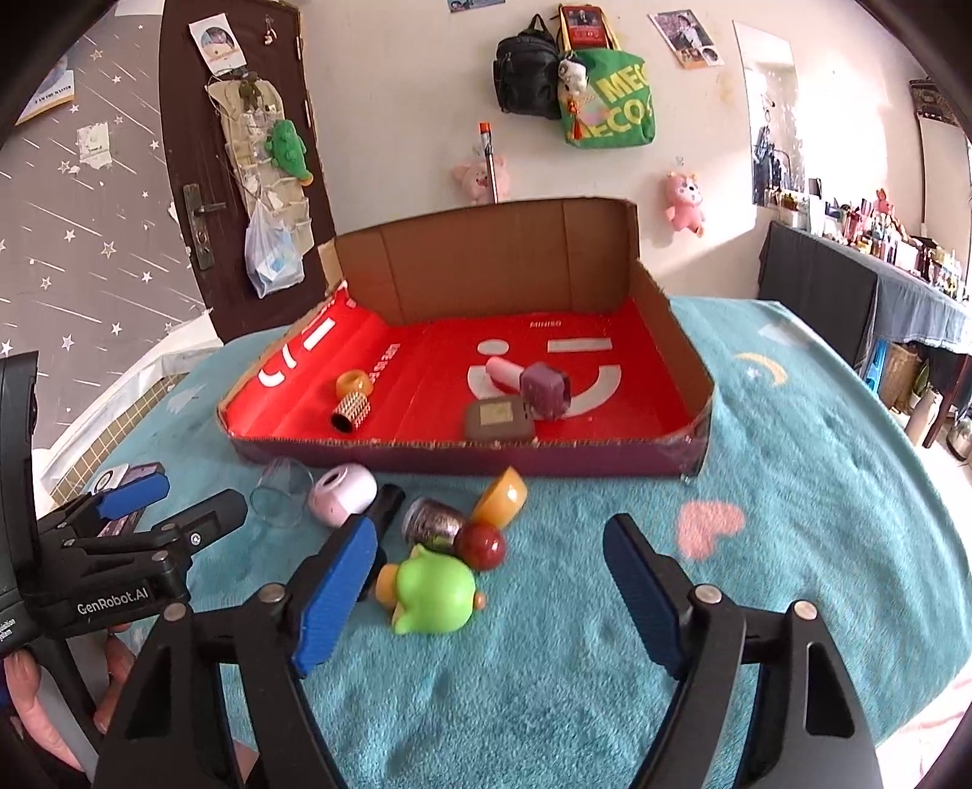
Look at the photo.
<question>Set the gripper width for the dark red ball: how wide is it, in centimeters?</question>
<answer>2.7</answer>
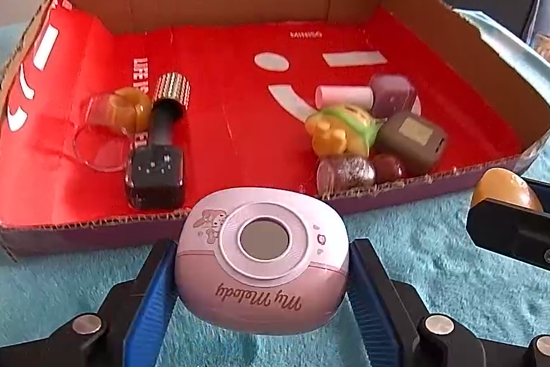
<question>Set the gripper width for the pink oval plastic case: how wide is it, in centimeters?</question>
<answer>4.8</answer>
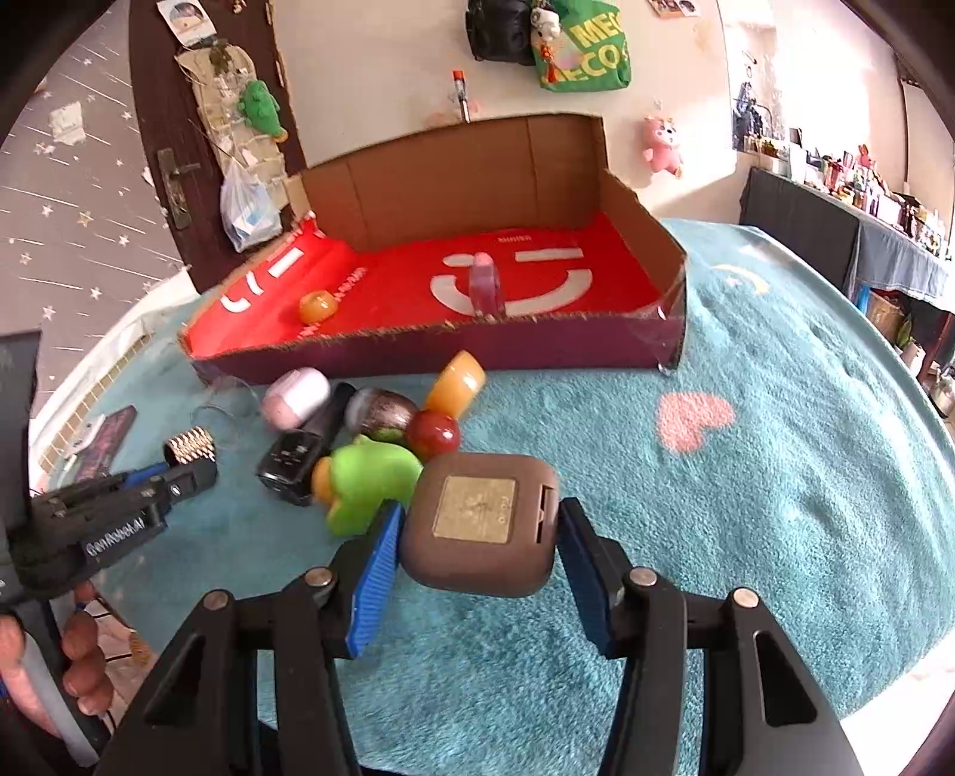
<question>Set the gripper width for the brown case near <478, 532>: how wide is it, in centimeters?</question>
<answer>4.7</answer>
